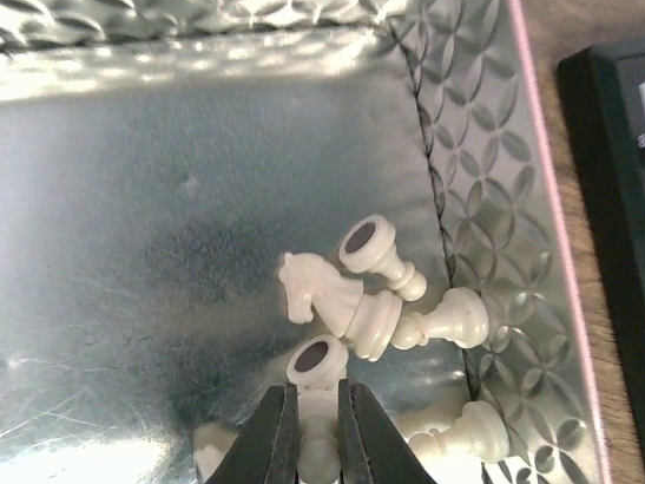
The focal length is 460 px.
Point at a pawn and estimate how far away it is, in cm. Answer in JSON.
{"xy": [478, 435], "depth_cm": 11.7}
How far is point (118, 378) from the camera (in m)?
0.11
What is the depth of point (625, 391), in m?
0.15
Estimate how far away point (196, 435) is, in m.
0.12
